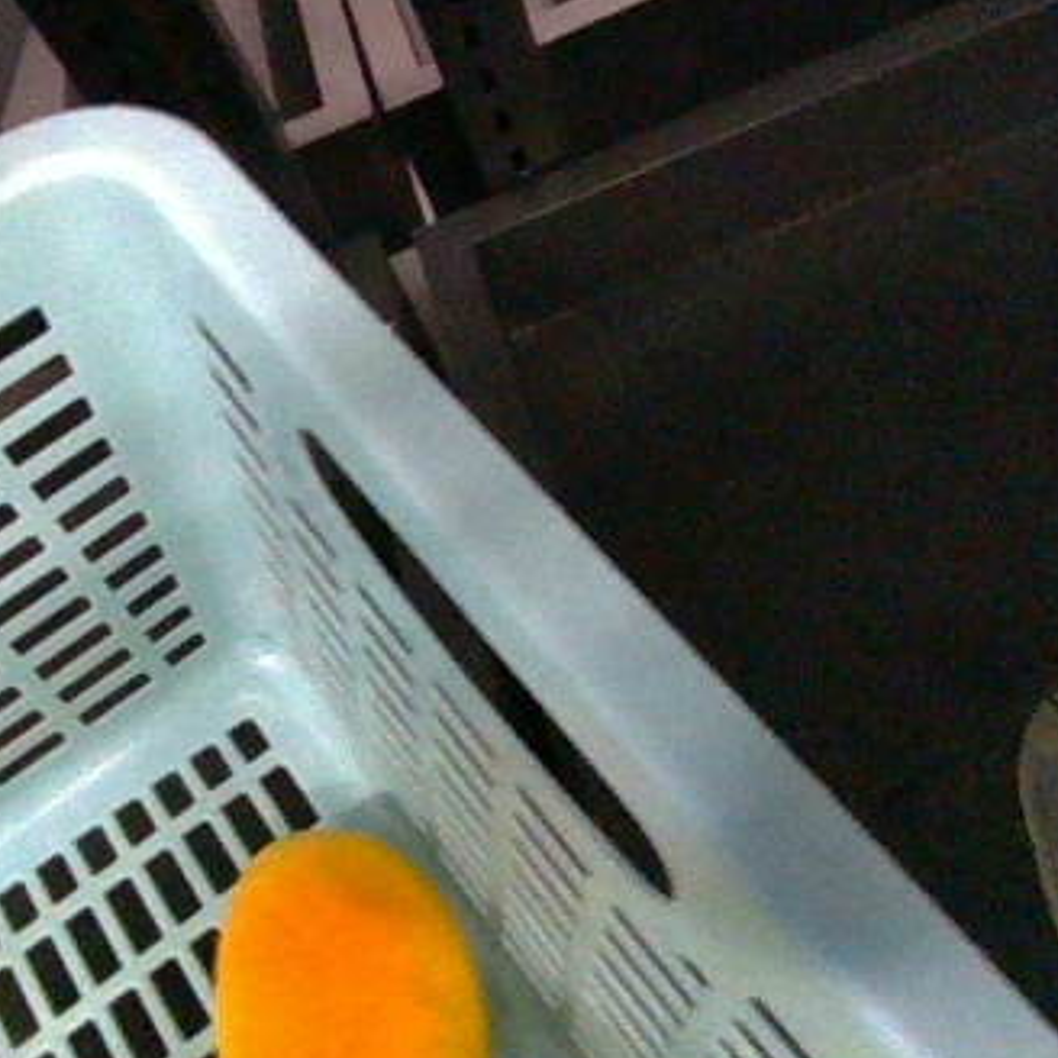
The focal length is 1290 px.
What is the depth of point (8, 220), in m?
0.273
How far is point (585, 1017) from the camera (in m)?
0.290
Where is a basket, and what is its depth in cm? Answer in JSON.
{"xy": [59, 443], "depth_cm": 31.2}
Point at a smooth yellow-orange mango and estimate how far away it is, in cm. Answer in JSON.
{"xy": [356, 1056], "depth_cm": 28.9}
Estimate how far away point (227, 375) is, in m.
0.274
